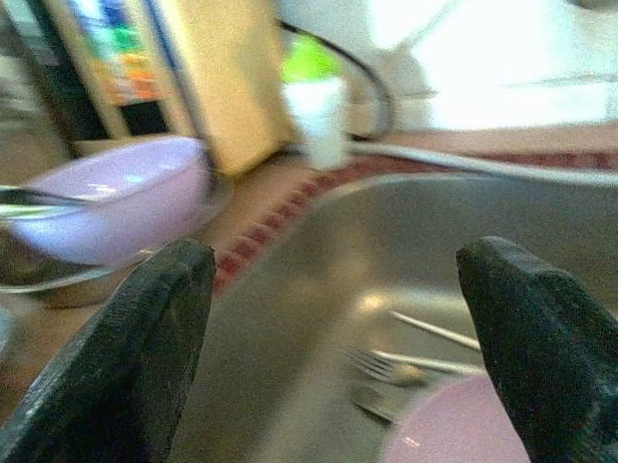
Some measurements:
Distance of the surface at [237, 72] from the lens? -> Estimated at 35.3 centimeters.
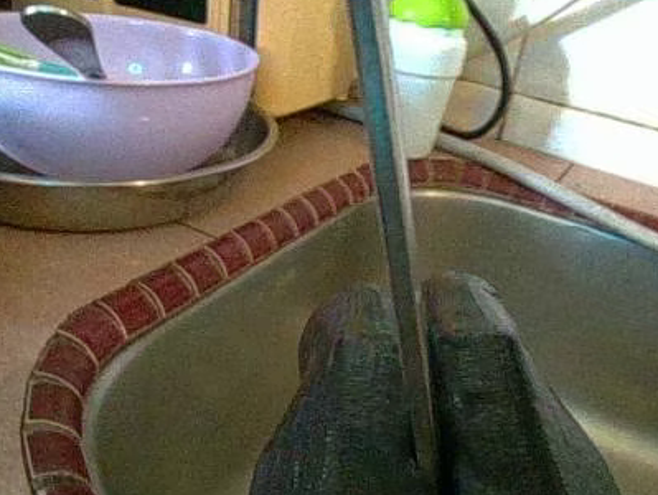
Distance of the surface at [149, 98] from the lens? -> Estimated at 27.0 centimeters.
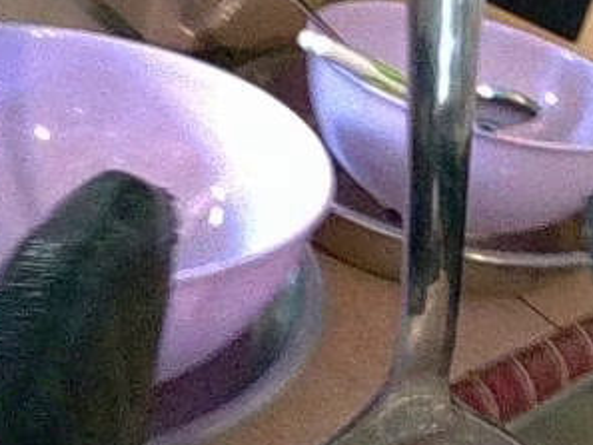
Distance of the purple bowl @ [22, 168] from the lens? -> Estimated at 24.7 centimeters.
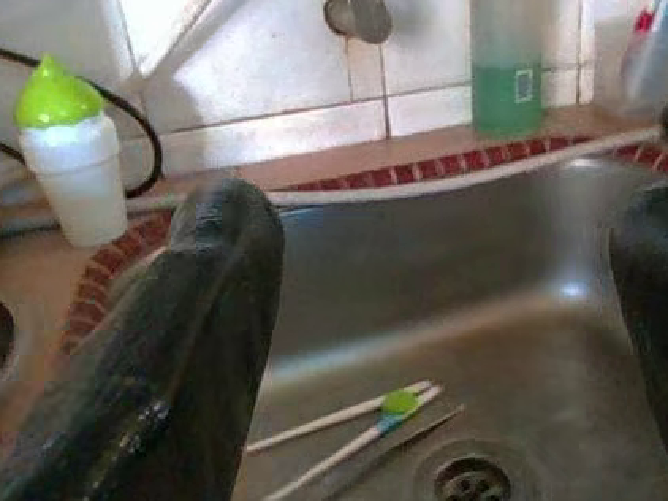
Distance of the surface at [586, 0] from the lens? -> Estimated at 54.5 centimeters.
